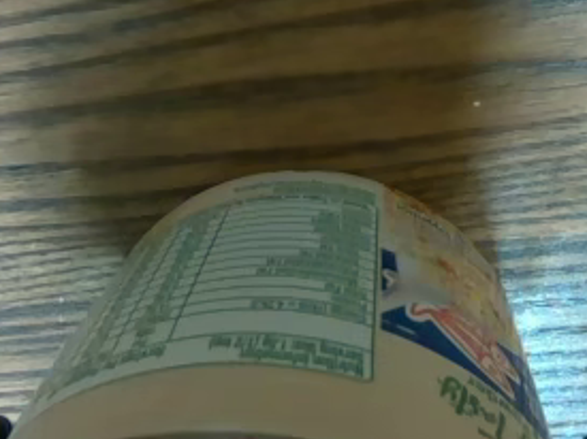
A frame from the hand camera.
Measured from the camera, pixel column 186, row 156 is 11.0 cm away.
Measured from the camera, pixel column 502, row 273 is 11.3 cm away.
Measured from the camera, pixel column 197, row 263 is 8.4 cm away.
Measured from the camera, pixel column 120, row 111 is 10.8 cm away.
Measured from the camera, pixel column 430, row 382 is 6.8 cm away.
